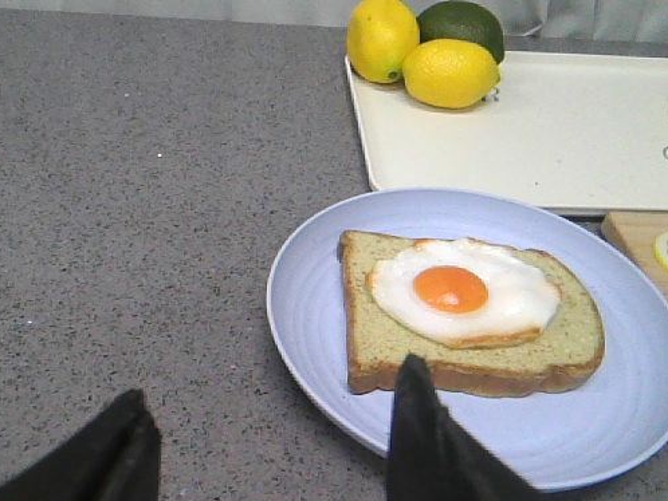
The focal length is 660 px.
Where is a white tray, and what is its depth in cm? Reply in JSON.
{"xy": [576, 134], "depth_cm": 56.8}
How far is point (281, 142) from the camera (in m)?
0.538
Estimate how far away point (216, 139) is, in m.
0.537
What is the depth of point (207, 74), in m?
0.624
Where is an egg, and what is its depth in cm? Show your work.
Pixel: (463, 291)
Opposite edges: (372, 295), (558, 289)
Size in pixels = √((558 - 372)² + (295 - 289)²) = 186 px
Real size ≈ 10.4 cm
Depth = focal length × real size / size in pixels = 660 × 10.4 / 186 = 36.9 cm
